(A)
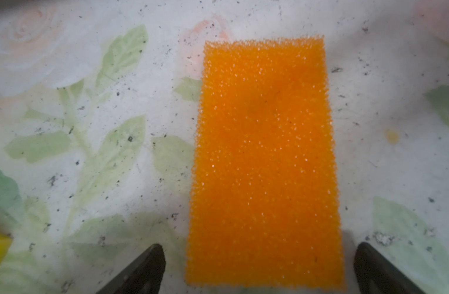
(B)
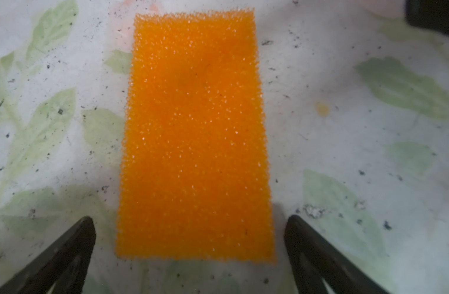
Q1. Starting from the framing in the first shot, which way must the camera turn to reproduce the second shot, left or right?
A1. right

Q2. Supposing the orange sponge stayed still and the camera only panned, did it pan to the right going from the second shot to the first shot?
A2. no

